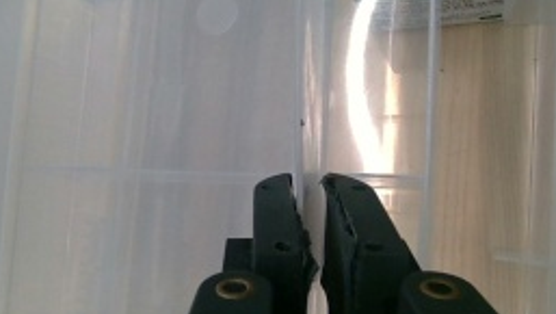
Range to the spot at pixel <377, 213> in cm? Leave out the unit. 9.2
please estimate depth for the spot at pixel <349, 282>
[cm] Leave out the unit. 8.0
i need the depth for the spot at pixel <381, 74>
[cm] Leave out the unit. 27.4
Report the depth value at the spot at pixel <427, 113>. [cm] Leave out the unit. 26.3
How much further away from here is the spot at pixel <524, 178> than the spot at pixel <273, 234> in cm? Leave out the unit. 15.9
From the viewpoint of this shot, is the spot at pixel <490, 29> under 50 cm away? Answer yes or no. Yes.
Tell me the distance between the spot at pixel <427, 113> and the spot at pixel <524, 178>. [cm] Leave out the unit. 6.0
